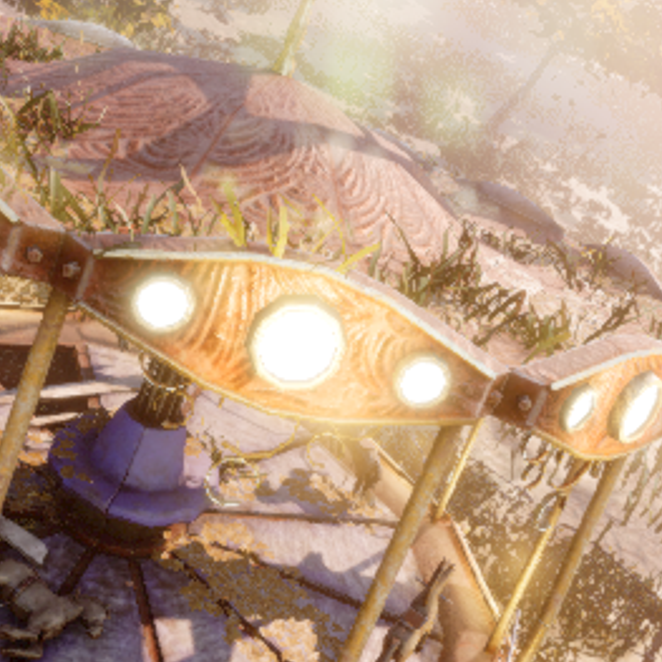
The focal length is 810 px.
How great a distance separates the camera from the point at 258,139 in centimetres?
537

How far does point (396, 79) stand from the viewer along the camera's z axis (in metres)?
41.4

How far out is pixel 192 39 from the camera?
33.7m

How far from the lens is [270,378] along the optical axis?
3.34 metres

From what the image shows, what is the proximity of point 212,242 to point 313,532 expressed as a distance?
6.18 m

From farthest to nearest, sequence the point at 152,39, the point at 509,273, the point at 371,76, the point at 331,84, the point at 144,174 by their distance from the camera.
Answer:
the point at 371,76 → the point at 331,84 → the point at 152,39 → the point at 509,273 → the point at 144,174

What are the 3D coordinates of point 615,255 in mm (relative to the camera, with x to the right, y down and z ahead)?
(2830, -798, 8006)

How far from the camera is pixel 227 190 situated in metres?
3.16

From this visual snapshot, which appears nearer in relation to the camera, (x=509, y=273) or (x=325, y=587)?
(x=509, y=273)

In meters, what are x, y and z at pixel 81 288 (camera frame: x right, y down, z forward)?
(-0.97, -0.19, 3.15)

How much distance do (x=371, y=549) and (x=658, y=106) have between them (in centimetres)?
6480

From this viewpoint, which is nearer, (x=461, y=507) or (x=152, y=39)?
(x=461, y=507)

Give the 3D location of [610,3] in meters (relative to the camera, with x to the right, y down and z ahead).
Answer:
(10.88, -12.77, 29.59)

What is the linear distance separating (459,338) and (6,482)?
2.11 meters

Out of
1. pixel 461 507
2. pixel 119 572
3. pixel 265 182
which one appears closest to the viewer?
pixel 265 182

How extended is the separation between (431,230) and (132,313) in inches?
127

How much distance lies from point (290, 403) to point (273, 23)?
41.2m

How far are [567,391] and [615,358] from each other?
0.34 meters

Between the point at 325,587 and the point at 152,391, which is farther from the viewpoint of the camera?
the point at 325,587

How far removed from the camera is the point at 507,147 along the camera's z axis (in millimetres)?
39292

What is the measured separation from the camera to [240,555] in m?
8.16

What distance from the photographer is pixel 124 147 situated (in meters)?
5.06

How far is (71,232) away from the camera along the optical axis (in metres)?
3.17
